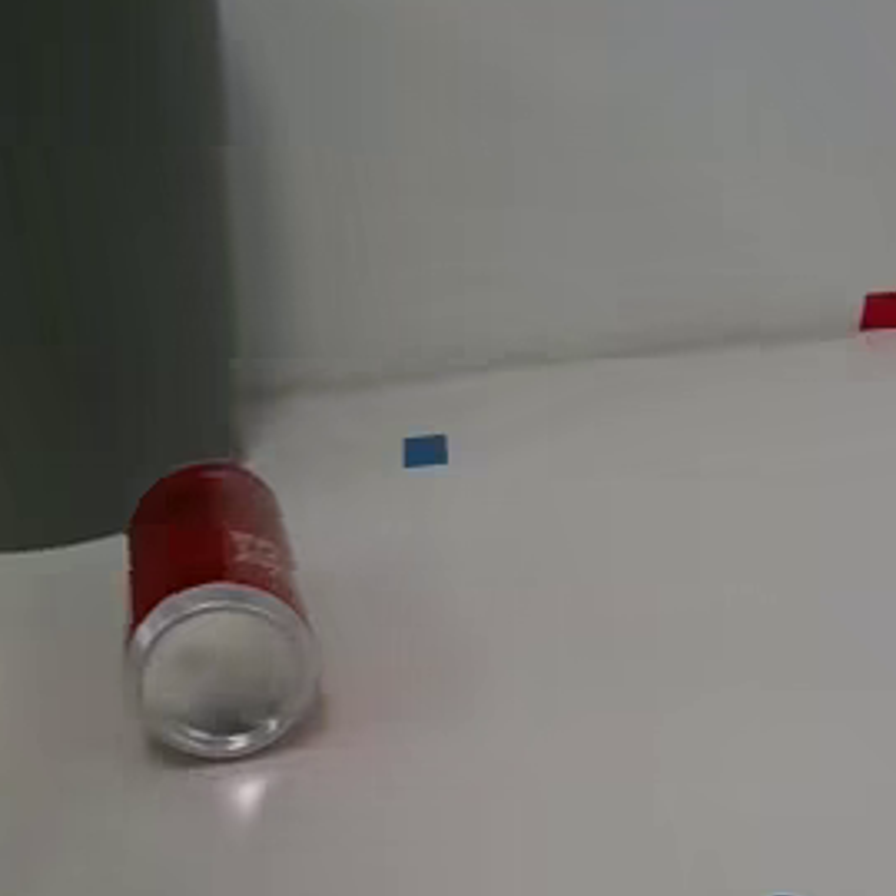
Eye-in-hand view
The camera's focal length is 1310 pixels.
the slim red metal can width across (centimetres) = 4.7
